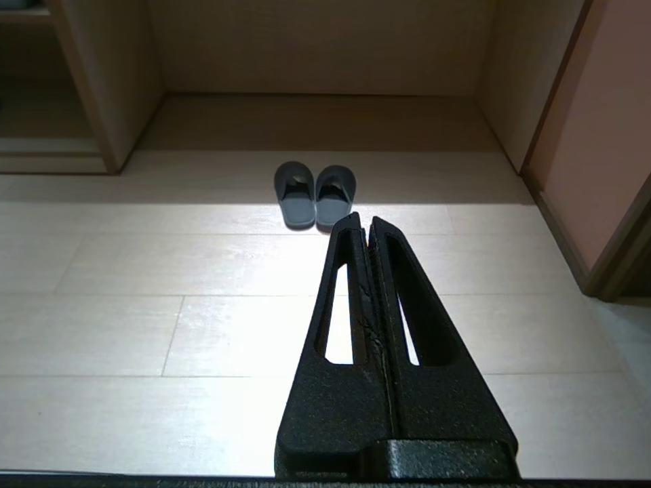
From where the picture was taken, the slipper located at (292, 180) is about 47 in away.
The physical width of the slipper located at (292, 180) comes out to 4 in.
